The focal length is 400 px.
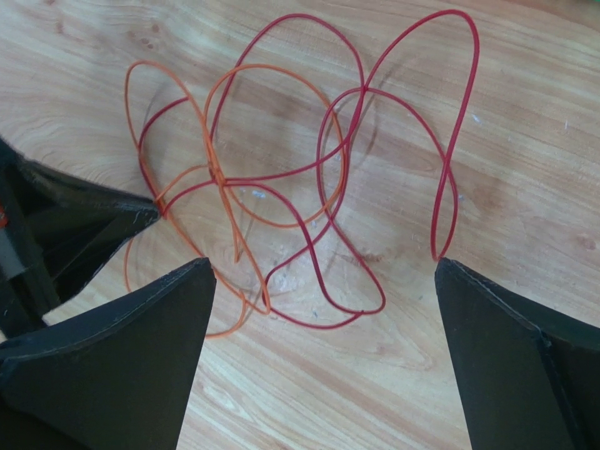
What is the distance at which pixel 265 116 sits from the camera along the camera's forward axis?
23.9 centimetres

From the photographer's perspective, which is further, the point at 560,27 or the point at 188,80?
the point at 188,80

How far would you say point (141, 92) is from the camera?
10.54 inches

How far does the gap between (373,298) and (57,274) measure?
0.540ft

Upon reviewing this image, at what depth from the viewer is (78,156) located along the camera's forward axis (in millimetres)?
292

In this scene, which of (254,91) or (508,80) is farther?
(254,91)

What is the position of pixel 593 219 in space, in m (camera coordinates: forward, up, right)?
(0.186, 0.003, 0.143)

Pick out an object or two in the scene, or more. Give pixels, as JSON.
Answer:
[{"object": "tangled cables", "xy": [215, 177]}]

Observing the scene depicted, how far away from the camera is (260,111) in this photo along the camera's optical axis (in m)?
0.240

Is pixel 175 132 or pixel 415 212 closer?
pixel 415 212

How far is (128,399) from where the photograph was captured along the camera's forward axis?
3.53 inches

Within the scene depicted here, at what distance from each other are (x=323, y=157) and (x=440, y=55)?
0.082 m

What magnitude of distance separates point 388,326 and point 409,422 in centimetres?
5.7

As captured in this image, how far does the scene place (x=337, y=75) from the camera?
222 mm

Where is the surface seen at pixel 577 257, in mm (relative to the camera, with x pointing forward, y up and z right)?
(190, -16, 138)

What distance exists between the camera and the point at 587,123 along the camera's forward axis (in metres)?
0.183

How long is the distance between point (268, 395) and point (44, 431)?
0.207 meters

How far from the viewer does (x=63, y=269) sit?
0.687ft
